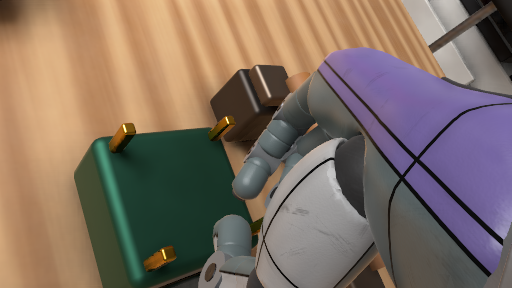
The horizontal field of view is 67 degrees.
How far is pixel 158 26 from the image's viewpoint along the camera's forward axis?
40.4 centimetres

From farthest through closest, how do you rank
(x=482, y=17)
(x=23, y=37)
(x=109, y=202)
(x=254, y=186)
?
(x=482, y=17), (x=23, y=37), (x=109, y=202), (x=254, y=186)

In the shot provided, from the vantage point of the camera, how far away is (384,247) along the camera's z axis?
75 mm

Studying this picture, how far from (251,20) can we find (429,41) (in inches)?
44.87

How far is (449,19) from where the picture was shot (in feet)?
4.600

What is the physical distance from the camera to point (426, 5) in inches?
55.82

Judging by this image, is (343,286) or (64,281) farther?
(64,281)

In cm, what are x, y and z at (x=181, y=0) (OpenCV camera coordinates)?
(-8.5, -16.4, 44.3)

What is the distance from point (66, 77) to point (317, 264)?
0.293 meters

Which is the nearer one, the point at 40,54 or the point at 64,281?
the point at 64,281

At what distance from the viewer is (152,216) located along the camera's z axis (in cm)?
24.1

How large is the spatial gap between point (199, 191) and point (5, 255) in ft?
0.407

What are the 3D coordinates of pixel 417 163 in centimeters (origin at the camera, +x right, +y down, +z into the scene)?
(2.9, 0.3, 6.9)

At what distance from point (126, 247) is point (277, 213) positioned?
0.157 meters

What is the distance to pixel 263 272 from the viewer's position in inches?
4.13

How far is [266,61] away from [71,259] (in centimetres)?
31.9

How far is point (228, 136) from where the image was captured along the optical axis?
376 mm

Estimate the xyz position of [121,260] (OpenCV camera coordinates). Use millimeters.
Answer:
(-78, 68, 227)

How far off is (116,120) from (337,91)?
0.841 feet

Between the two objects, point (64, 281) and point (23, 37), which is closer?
point (64, 281)

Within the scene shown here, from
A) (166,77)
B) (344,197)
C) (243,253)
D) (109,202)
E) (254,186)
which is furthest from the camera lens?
(166,77)

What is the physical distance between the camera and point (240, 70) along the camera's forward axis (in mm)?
355

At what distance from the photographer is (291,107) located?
0.545 ft
